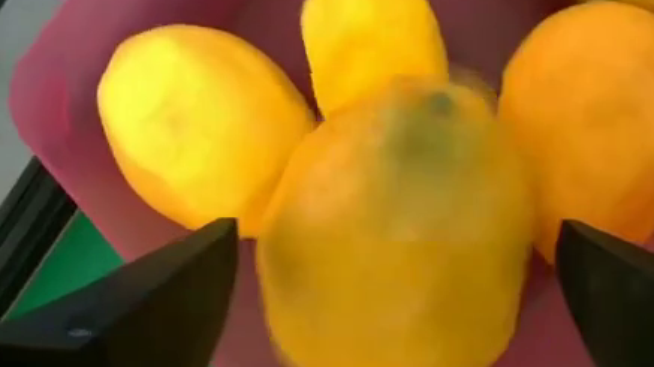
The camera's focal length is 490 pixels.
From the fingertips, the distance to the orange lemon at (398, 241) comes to 0.7 centimetres.
